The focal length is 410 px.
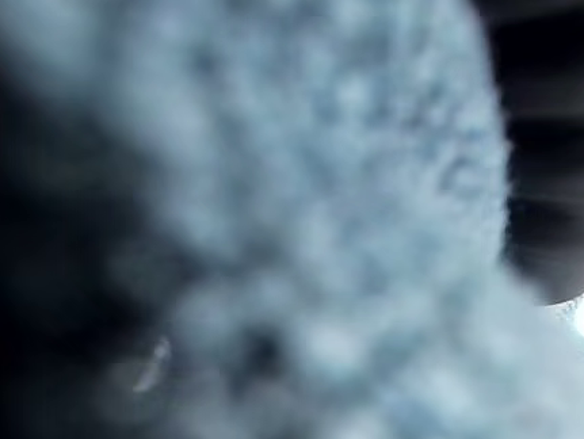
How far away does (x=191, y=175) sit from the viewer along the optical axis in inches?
2.48

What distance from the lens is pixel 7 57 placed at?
4.3 centimetres

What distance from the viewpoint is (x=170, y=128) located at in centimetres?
4.5

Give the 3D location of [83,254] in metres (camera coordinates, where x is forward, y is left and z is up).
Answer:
(0.045, 0.022, -0.004)

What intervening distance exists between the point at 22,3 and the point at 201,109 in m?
0.02

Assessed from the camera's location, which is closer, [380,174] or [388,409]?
[388,409]

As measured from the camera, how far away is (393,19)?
0.209 ft

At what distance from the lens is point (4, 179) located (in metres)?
0.06

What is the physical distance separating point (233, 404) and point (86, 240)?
2.7 cm

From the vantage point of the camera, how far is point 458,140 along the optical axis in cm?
7.3

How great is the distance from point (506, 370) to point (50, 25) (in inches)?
2.78

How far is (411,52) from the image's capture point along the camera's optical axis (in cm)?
6.6

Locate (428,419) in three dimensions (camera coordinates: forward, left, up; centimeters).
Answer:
(4.3, -1.5, -2.2)

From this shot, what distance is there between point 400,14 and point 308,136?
0.081ft

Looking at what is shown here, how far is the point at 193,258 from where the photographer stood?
6.1cm

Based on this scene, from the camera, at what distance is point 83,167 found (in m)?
0.06

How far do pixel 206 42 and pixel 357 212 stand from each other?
0.03 m

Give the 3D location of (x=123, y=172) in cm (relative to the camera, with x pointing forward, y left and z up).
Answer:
(6.2, 2.4, 0.7)

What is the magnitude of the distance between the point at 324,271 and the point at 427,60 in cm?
4.0
